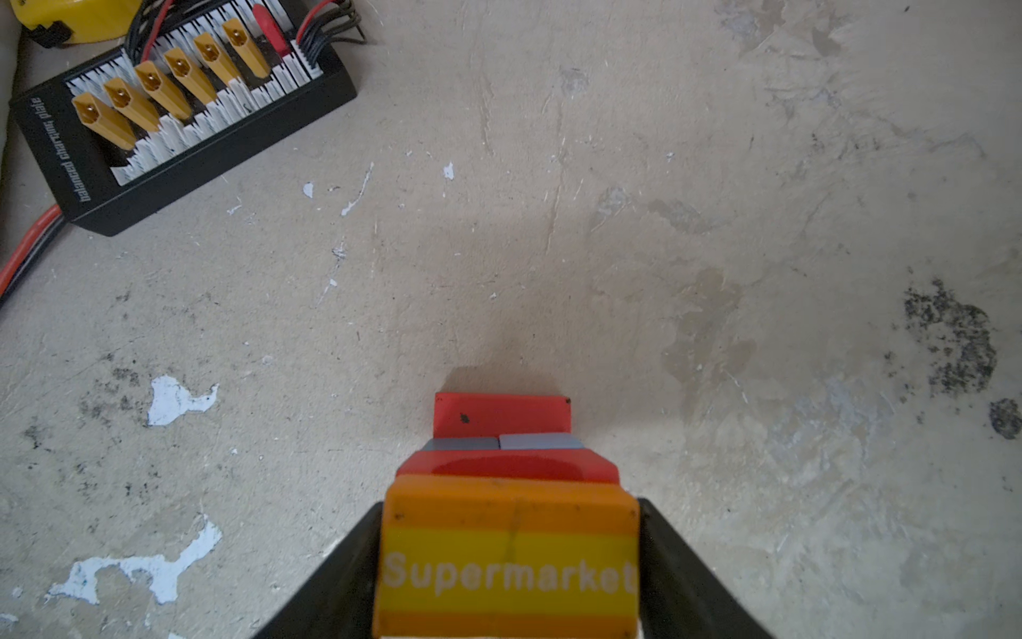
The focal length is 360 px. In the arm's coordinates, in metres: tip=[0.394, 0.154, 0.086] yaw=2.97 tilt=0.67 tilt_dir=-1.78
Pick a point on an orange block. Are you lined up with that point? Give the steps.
Orange block: pixel (509, 557)
Where the gripper would land if it went straight down: (505, 521)
Error right in the image: about 0.000 m
Error up in the image: about -0.002 m
Image right, in the arm's axes = (cos(yaw), sin(yaw)) = (cos(2.97), sin(2.97)) = (-0.985, 0.171)
Image up, in the arm's axes = (-sin(yaw), cos(yaw)) = (-0.171, -0.985)
Move = error right * image right + error up * image up = 0.000 * (-0.985, 0.171) + (-0.002) * (-0.171, -0.985) = (0.000, 0.002) m
Target = tip + move = (0.394, 0.154) + (0.000, 0.002) = (0.394, 0.156) m
Distance to move = sqrt(0.000^2 + 0.002^2) = 0.002 m
Lined up (within 0.02 m)? 0.002 < 0.02, so yes
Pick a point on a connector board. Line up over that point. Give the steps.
Connector board: pixel (115, 174)
Where the gripper would land if it went straight down: (505, 521)
Error right in the image: about -0.176 m
Error up in the image: about 0.124 m
Image right, in the arm's axes = (cos(yaw), sin(yaw)) = (cos(2.97), sin(2.97)) = (-0.985, 0.171)
Image up, in the arm's axes = (-sin(yaw), cos(yaw)) = (-0.171, -0.985)
Move = error right * image right + error up * image up = -0.176 * (-0.985, 0.171) + 0.124 * (-0.171, -0.985) = (0.152, -0.152) m
Target = tip + move = (0.394, 0.154) + (0.152, -0.152) = (0.546, 0.002) m
Distance to move = sqrt(0.152^2 + (-0.152)^2) = 0.215 m
Lined up before the move (within 0.02 m)? 0.215 >= 0.02, so no
